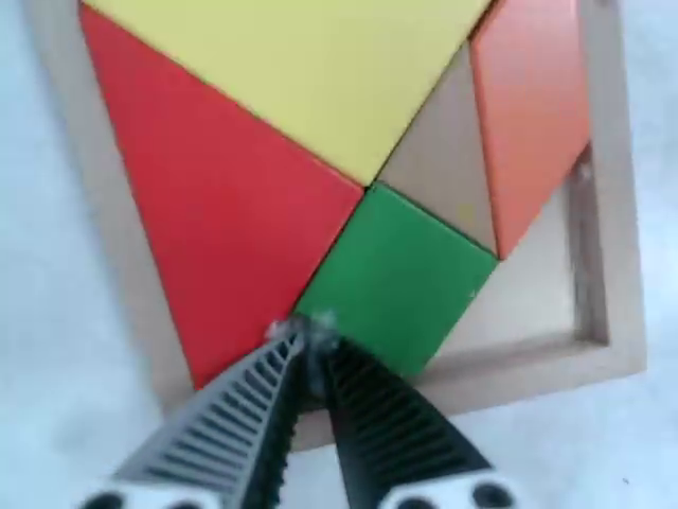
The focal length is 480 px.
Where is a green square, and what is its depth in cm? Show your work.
Position in the image: (403, 276)
Edge pixels: (360, 342), (437, 219)
Size in the image = sqrt((437 - 360)**2 + (342 - 219)**2) = 145 px
Physical size ~ 3.3 cm
Depth = focal length * physical size / size in the image = 480 * 3.3 / 145 = 10.9 cm
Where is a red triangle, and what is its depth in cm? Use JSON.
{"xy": [213, 223], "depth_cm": 10.2}
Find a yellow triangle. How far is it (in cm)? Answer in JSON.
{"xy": [308, 64], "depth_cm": 9.6}
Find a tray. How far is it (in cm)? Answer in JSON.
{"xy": [609, 266], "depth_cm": 11.4}
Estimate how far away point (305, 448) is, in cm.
11.8
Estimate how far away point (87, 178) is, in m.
0.100
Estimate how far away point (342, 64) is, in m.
0.097
